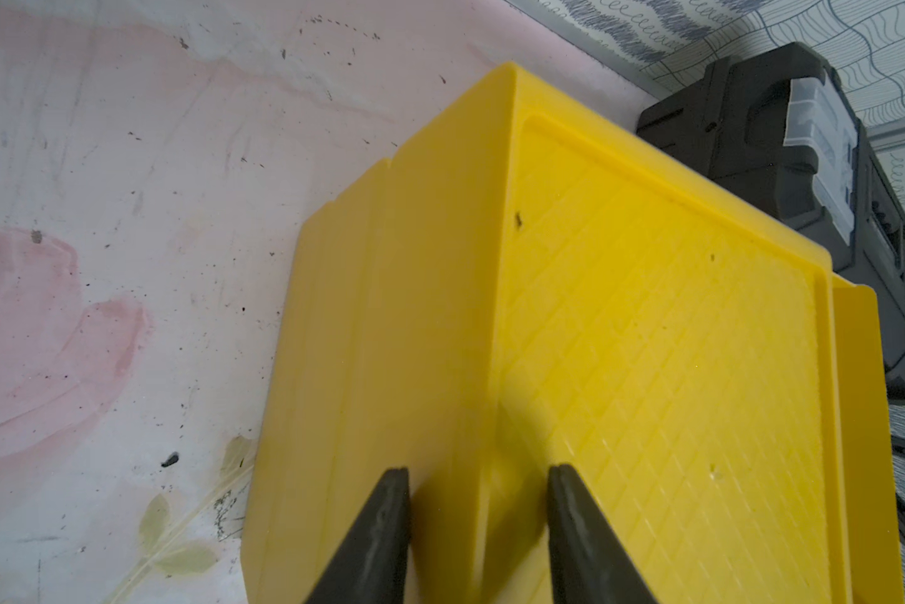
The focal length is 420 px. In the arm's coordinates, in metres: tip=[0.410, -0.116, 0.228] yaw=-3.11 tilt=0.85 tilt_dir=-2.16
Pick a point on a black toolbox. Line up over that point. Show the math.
Black toolbox: at (796, 149)
Spot straight below the gripper: (479, 493)
Offset right in the image ≈ 0.325 m
Offset up in the image ≈ 0.169 m
Image right, in the arm's axes = (cos(yaw), sin(yaw)) = (cos(-3.11), sin(-3.11)) = (-1.000, -0.032)
Image up, in the arm's axes = (-sin(yaw), cos(yaw)) = (0.032, -1.000)
Move = offset right * image right + offset up * image up = 0.325 * (-1.000, -0.032) + 0.169 * (0.032, -1.000) = (-0.320, -0.179) m
New position = tip + move = (0.410, -0.116) + (-0.320, -0.179) = (0.090, -0.295) m
Length of the move = sqrt((-0.320)^2 + (-0.179)^2) = 0.367 m
Already lined up (within 0.02 m)? 0.367 >= 0.02, so no
